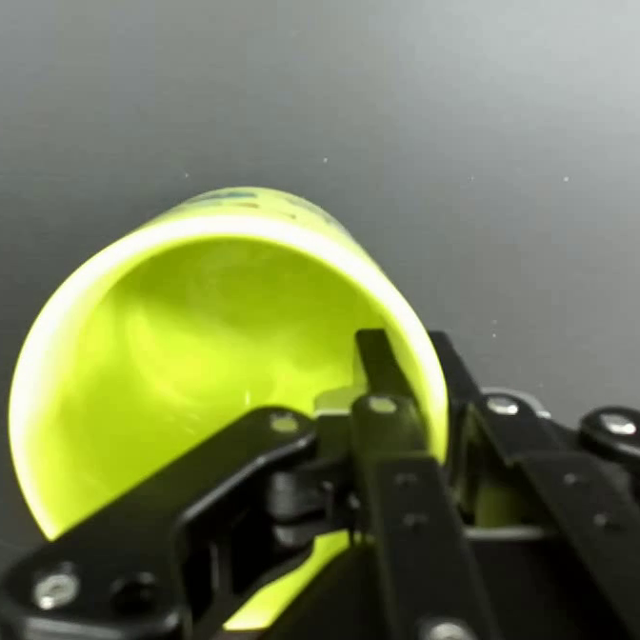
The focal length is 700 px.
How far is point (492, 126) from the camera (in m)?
0.237
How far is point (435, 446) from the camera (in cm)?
13.5
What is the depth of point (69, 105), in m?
0.229
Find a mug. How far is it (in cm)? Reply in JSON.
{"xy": [202, 334], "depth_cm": 21.6}
